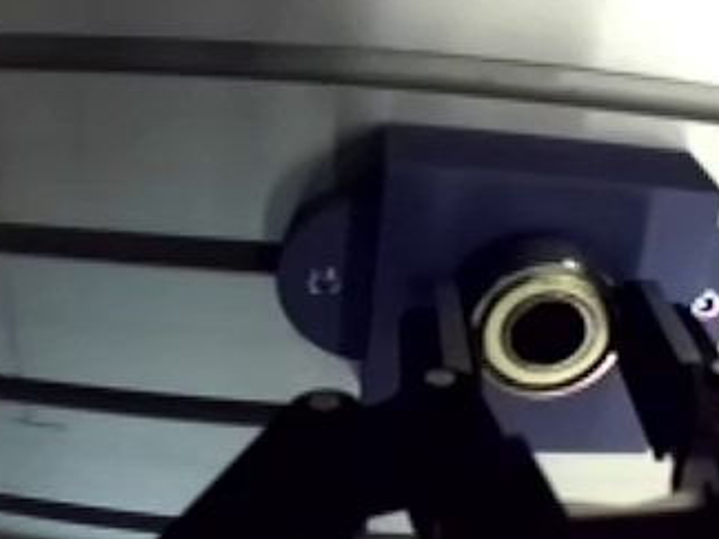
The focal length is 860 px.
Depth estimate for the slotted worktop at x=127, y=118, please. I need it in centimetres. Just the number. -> 19.2
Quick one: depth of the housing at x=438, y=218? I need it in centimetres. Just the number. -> 17.7
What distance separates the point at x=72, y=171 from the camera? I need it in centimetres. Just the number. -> 19.9
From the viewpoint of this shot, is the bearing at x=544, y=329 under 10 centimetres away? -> no
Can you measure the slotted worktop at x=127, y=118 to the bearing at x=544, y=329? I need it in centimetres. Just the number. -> 10.6
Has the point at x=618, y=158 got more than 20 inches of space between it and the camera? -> no
